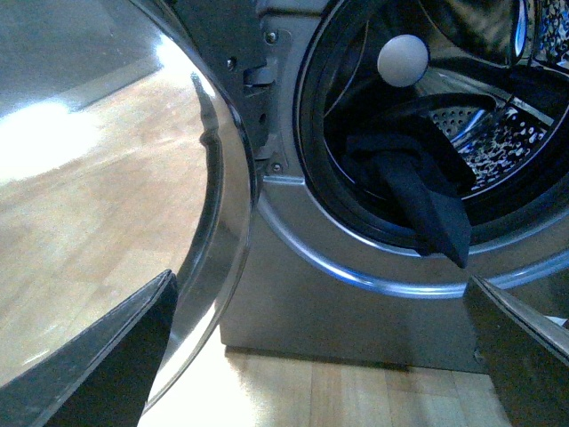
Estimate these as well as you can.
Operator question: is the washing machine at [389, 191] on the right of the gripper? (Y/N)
Y.
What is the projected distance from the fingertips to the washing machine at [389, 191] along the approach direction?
38.4 centimeters.
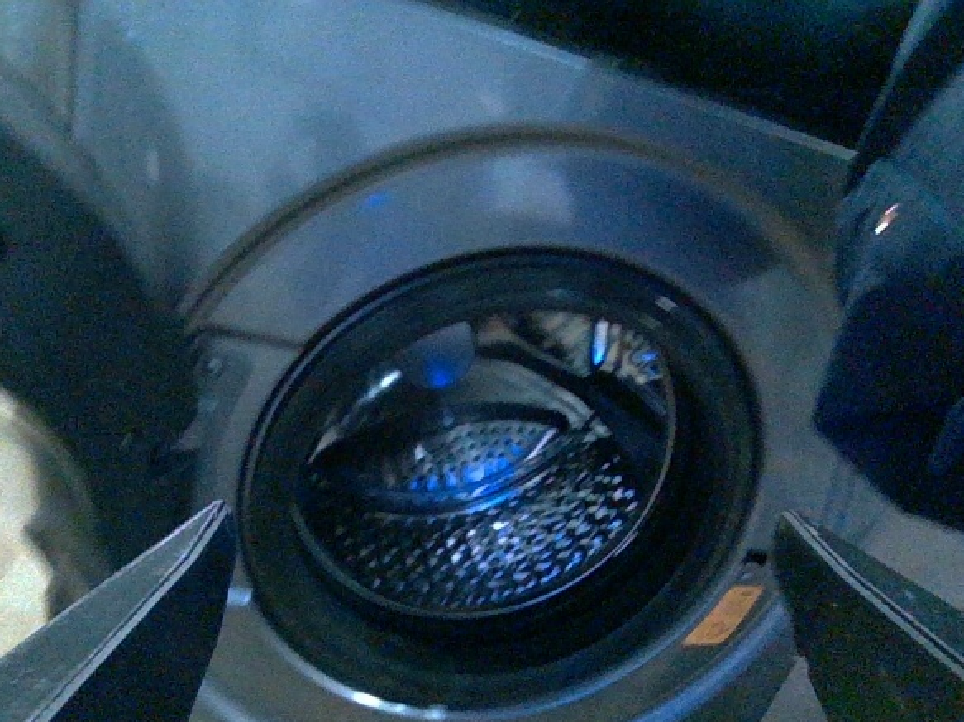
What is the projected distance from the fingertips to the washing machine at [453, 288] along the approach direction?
27.2 centimeters.
